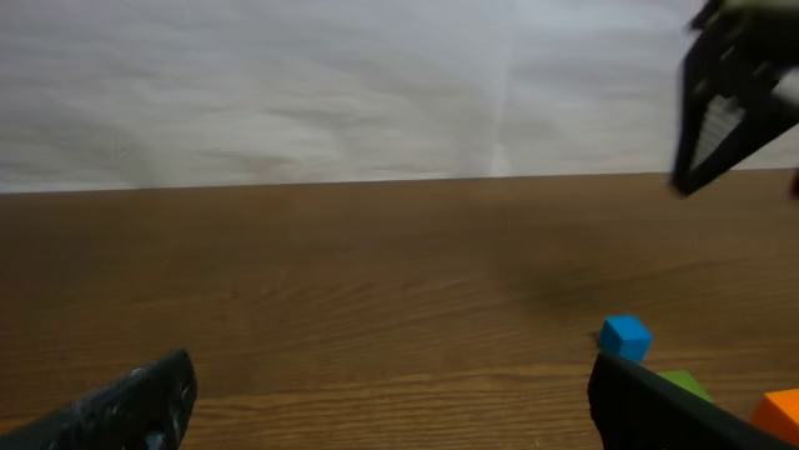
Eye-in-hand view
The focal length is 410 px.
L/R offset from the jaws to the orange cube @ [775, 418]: 8 in right
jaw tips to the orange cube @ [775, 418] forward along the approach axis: 4 in
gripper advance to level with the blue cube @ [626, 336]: 7 in
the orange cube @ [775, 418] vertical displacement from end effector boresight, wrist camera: 5 in down
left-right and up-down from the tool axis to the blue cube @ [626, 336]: 7 in right, then 6 in down
